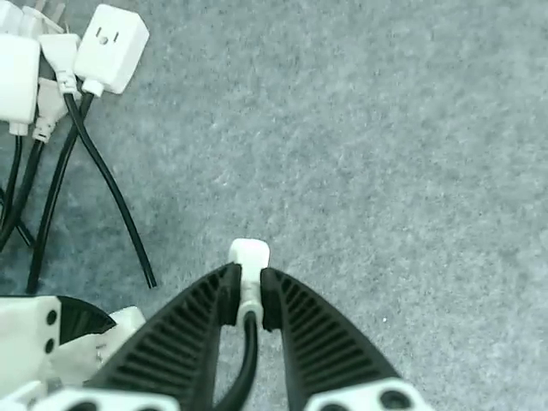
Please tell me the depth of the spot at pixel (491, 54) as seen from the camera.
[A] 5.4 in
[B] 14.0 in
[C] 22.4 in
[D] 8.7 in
[D] 8.7 in
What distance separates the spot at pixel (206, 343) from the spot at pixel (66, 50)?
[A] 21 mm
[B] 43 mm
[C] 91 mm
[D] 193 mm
[D] 193 mm
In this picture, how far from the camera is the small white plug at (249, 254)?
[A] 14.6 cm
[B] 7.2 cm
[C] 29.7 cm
[A] 14.6 cm
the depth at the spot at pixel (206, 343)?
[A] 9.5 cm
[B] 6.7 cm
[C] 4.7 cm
[A] 9.5 cm
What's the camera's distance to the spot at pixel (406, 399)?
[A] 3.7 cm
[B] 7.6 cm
[B] 7.6 cm
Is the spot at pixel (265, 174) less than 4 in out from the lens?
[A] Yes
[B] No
[B] No
